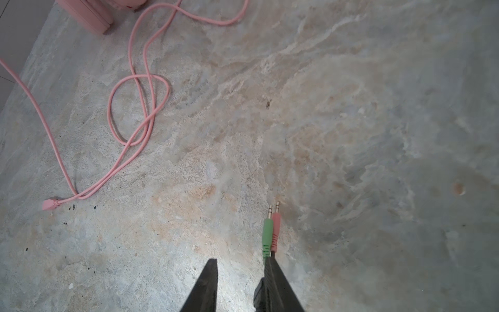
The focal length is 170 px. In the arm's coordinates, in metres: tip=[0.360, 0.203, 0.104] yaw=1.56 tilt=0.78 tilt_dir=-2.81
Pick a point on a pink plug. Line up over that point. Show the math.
Pink plug: pixel (274, 248)
Spot straight below the gripper: (261, 248)
Error right in the picture ≈ 0.011 m
Error up in the picture ≈ -0.001 m
Picture right, in the arm's axes = (cos(yaw), sin(yaw)) = (cos(1.56), sin(1.56)) = (0.011, 1.000)
Picture up, in the arm's axes = (-sin(yaw), cos(yaw)) = (-1.000, 0.011)
Move = error right · picture right + error up · picture up = 0.011 · (0.011, 1.000) + (-0.001) · (-1.000, 0.011) = (0.001, 0.011) m
New position = tip + move = (0.360, 0.203) + (0.001, 0.011) = (0.361, 0.214) m
Distance to move = √(0.001² + 0.011²) = 0.011 m
Lined up before moving (within 0.02 m)? 0.011 < 0.02, so yes
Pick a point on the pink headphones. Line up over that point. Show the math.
Pink headphones: pixel (91, 12)
Spot straight below the gripper: (261, 248)
Error right in the picture ≈ -0.254 m
Error up in the picture ≈ 0.320 m
Picture right, in the arm's axes = (cos(yaw), sin(yaw)) = (cos(1.56), sin(1.56)) = (0.011, 1.000)
Picture up, in the arm's axes = (-sin(yaw), cos(yaw)) = (-1.000, 0.011)
Move = error right · picture right + error up · picture up = -0.254 · (0.011, 1.000) + 0.320 · (-1.000, 0.011) = (-0.323, -0.250) m
New position = tip + move = (0.360, 0.203) + (-0.323, -0.250) = (0.037, -0.047) m
Distance to move = √((-0.323)² + (-0.250)²) = 0.408 m
Lined up before moving (within 0.02 m)? 0.408 ≥ 0.02, so no
